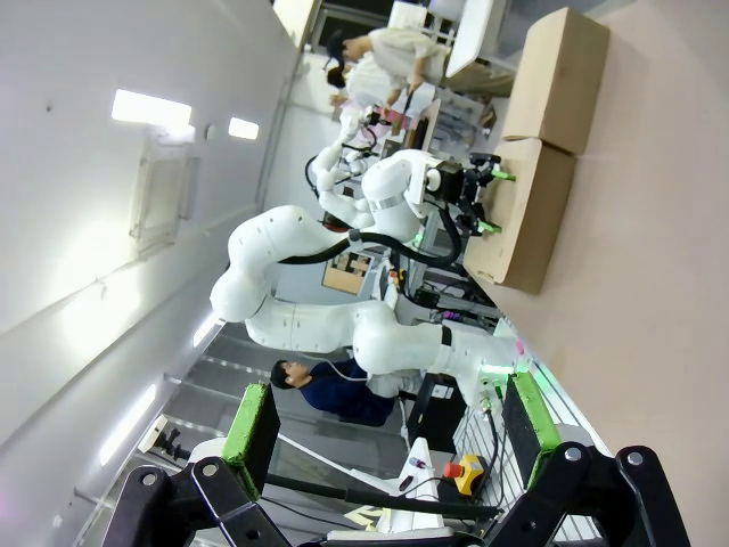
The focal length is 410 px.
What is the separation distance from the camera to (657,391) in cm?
34.3

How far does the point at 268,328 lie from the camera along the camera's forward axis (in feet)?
2.883

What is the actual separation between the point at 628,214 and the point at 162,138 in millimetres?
2889

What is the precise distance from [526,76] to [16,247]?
6.840ft

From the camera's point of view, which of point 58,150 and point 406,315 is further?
point 406,315

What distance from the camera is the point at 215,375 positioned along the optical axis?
13.171 feet

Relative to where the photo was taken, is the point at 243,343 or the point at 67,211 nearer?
the point at 67,211

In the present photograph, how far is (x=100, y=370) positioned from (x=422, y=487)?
241.7cm

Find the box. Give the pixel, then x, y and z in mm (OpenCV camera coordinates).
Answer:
(531, 211), at (265, -113, 622)

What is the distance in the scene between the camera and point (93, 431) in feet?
7.785

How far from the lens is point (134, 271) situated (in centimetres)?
264.0

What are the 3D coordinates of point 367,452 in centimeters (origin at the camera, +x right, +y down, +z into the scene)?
(2.2, 151.9, 349.9)

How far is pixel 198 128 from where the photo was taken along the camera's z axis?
307.4 cm

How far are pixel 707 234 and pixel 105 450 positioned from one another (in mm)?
3457

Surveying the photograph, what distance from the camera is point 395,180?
2.743 ft

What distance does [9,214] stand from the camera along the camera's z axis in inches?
53.55

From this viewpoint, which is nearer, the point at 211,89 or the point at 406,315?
the point at 406,315

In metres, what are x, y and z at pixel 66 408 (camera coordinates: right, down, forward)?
(-1.855, 0.785, 2.038)
